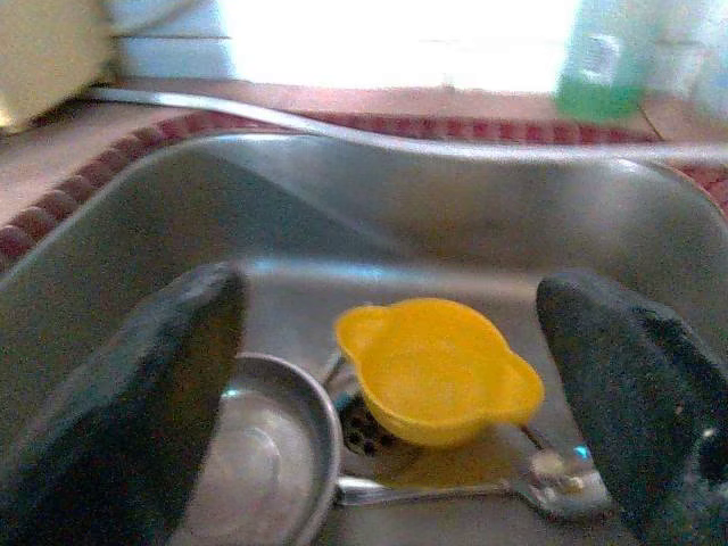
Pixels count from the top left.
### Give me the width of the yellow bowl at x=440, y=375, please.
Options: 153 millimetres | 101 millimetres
101 millimetres

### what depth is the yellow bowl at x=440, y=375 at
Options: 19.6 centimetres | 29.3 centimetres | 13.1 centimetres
29.3 centimetres

